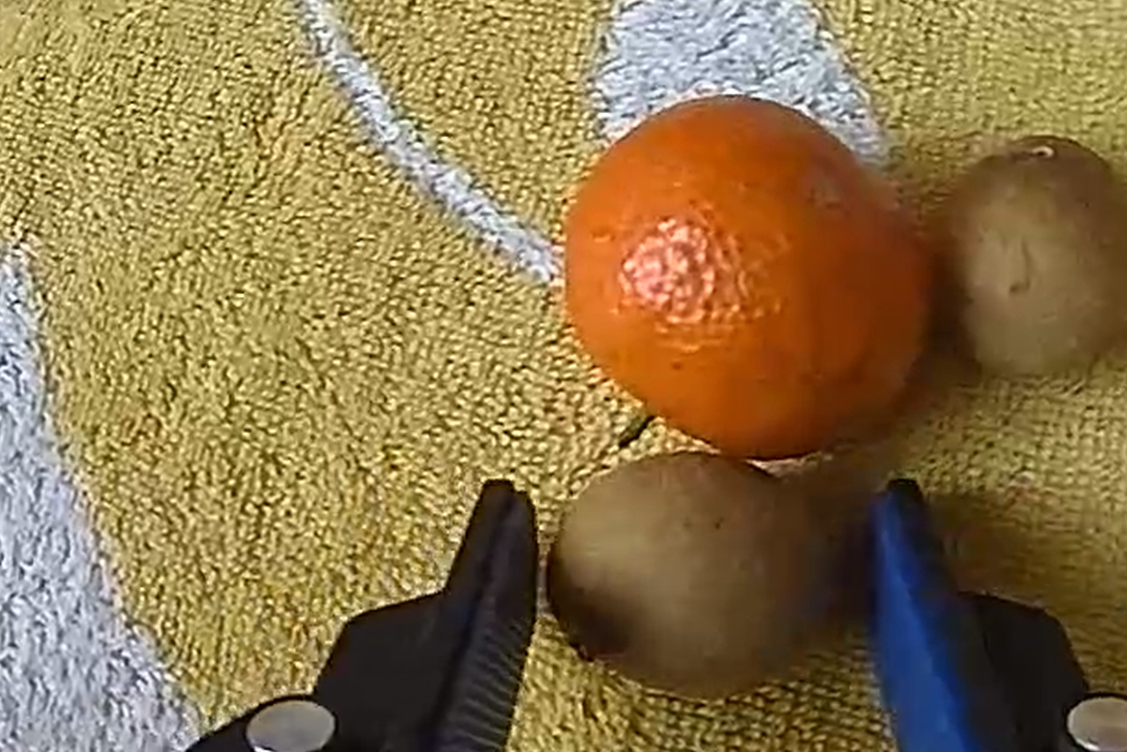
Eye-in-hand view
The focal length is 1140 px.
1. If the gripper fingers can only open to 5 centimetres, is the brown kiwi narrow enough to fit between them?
yes
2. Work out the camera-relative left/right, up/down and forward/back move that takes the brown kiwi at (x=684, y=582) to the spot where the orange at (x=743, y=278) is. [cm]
0.6 centimetres right; 3.0 centimetres up; 0.1 centimetres back
